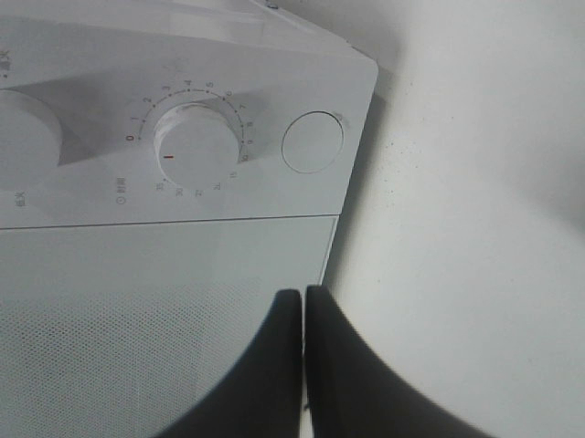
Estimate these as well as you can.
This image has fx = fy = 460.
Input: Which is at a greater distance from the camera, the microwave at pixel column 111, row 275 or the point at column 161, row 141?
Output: microwave at pixel column 111, row 275
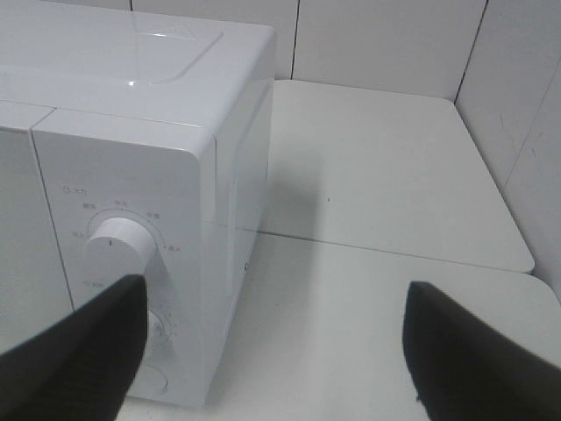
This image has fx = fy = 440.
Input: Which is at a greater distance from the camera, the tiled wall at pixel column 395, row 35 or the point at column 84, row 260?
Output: tiled wall at pixel column 395, row 35
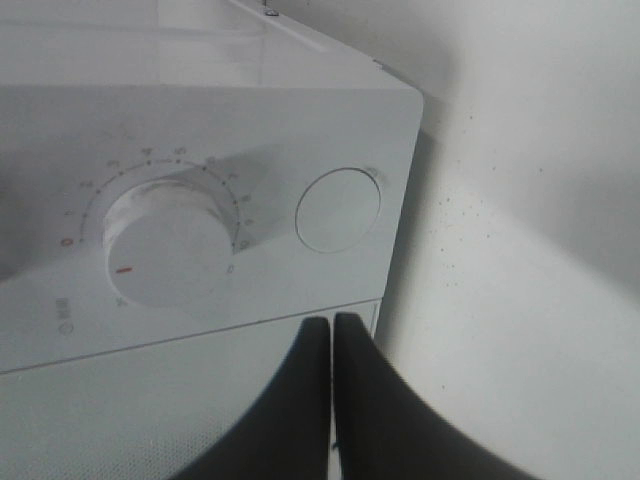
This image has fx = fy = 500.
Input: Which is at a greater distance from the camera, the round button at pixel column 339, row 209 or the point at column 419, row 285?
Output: point at column 419, row 285
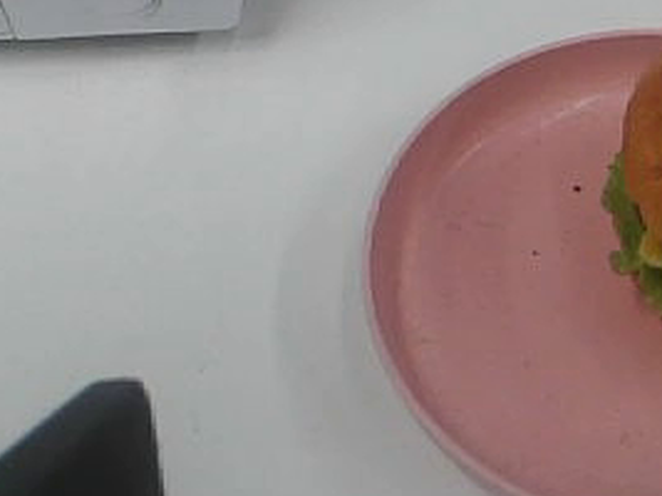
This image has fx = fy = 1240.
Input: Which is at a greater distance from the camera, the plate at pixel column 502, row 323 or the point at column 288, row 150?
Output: point at column 288, row 150
